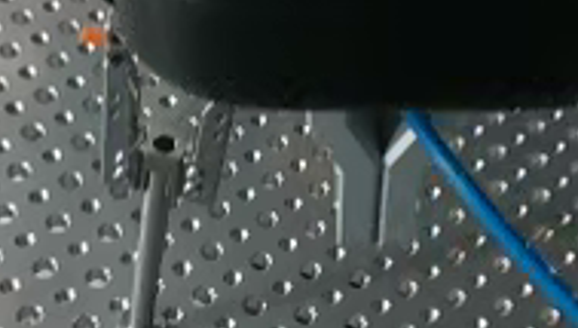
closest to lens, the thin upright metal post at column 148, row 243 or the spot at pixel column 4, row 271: thin upright metal post at column 148, row 243
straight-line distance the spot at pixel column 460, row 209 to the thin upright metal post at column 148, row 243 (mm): 167
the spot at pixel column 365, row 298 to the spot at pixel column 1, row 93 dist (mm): 173
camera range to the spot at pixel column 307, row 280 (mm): 366
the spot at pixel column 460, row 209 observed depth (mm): 399
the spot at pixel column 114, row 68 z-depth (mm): 215
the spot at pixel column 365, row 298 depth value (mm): 367
